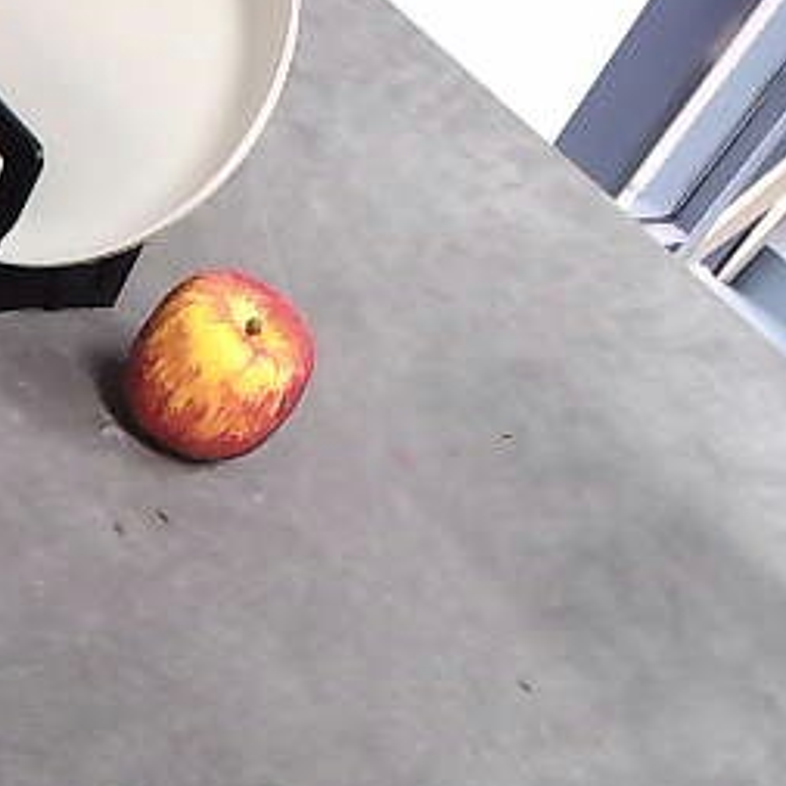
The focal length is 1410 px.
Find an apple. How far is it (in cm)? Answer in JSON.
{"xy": [219, 365], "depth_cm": 54.5}
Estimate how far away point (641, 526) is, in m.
0.722
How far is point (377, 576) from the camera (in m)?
0.589
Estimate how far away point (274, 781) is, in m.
0.478
